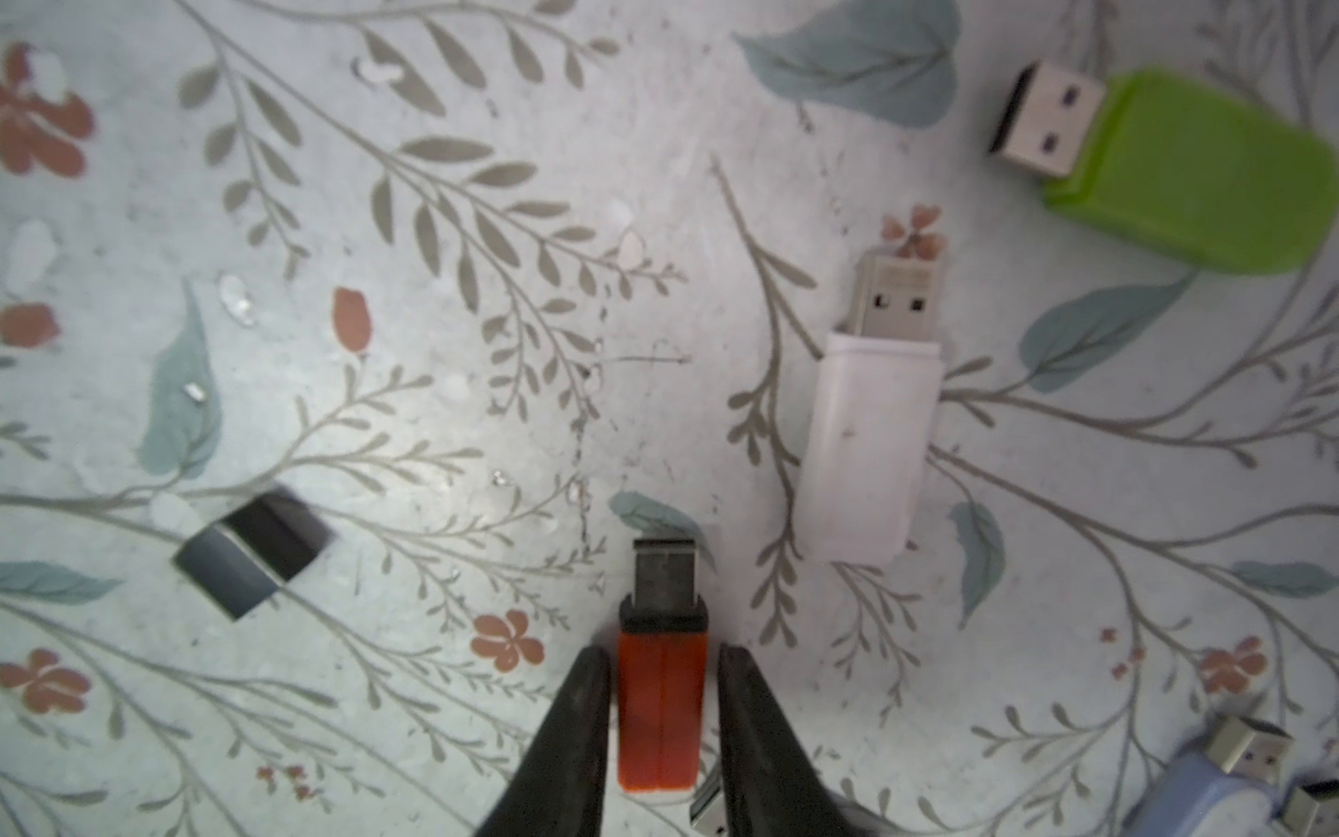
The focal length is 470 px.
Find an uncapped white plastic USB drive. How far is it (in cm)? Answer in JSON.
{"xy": [865, 450], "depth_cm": 7.9}
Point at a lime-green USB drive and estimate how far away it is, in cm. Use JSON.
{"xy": [1188, 174], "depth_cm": 7.2}
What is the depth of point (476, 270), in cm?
7.5
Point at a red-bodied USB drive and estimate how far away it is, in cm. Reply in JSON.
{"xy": [662, 718], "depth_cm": 9.3}
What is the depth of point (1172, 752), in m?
0.114
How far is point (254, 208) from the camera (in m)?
0.071
